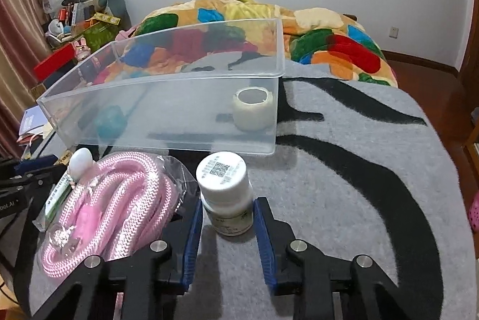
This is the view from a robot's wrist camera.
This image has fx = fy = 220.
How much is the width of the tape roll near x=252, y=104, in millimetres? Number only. 28
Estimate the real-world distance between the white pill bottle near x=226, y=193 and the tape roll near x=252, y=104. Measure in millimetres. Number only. 66
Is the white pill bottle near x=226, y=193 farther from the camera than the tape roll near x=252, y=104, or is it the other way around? tape roll
